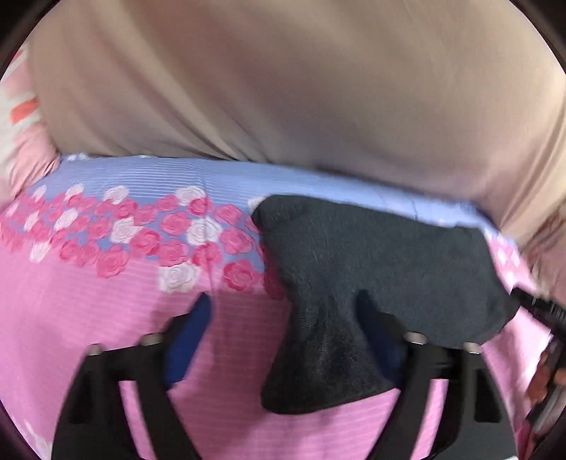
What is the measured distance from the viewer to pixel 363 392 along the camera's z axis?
10.2cm

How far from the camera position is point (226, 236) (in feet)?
0.676

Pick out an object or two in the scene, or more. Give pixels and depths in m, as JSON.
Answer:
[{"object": "pink rose bedspread", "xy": [106, 318], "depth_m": 0.120}, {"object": "beige curtain", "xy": [283, 88], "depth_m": 0.183}, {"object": "dark grey pants", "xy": [371, 269], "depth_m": 0.170}]

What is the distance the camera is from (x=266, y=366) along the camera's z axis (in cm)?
13.3

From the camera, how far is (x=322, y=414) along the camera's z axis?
0.112 meters

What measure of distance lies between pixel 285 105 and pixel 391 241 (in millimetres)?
176

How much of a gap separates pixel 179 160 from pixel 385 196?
0.319m

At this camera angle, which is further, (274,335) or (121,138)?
(121,138)

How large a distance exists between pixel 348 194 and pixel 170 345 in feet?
0.918

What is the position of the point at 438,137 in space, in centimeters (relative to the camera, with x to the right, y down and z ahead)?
(19.0, -12.4, 20.4)

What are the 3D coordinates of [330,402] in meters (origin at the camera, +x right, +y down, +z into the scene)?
(0.026, 0.096, 0.098)

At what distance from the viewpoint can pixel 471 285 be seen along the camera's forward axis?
16.9cm

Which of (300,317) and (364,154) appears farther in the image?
(364,154)

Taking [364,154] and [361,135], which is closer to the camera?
[361,135]

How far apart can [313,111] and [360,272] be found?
0.169 metres

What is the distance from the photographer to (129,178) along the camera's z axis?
241 mm

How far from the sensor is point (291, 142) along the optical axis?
0.838 ft

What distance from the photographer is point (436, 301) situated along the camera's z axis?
156mm
